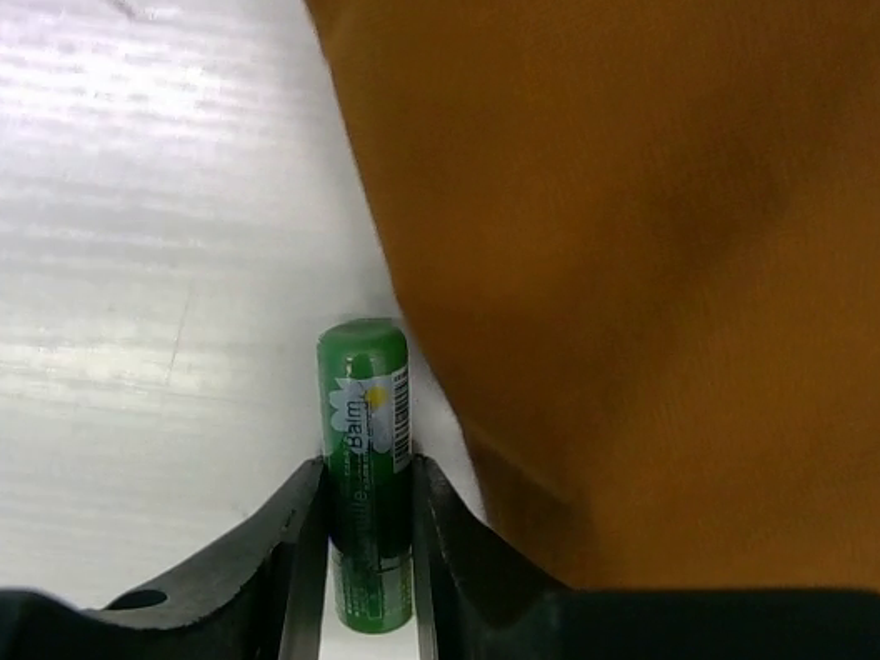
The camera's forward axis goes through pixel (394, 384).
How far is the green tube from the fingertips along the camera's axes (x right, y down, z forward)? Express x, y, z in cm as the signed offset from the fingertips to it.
(-0.1, -1.5, -2.5)

